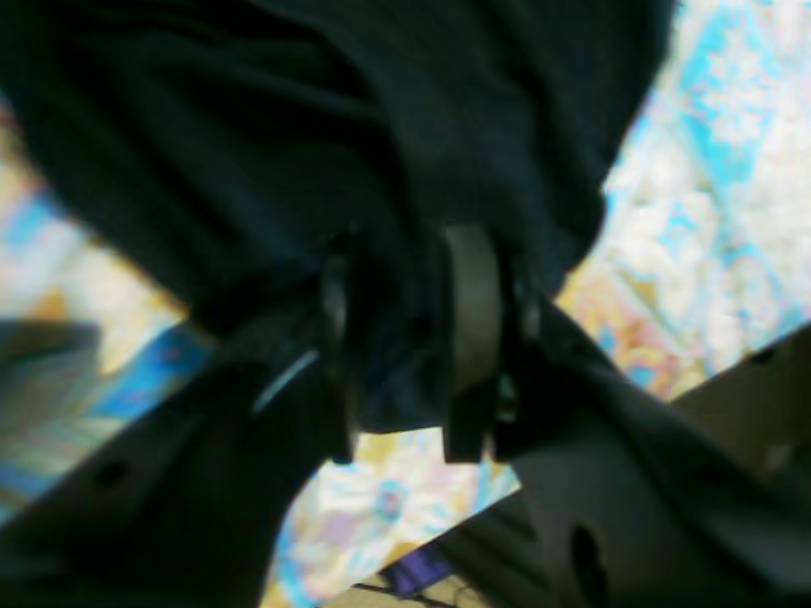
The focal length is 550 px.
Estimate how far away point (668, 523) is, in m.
0.06
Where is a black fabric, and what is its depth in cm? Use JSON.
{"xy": [286, 88], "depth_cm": 15.4}
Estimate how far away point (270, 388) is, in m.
0.08
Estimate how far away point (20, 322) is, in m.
0.13
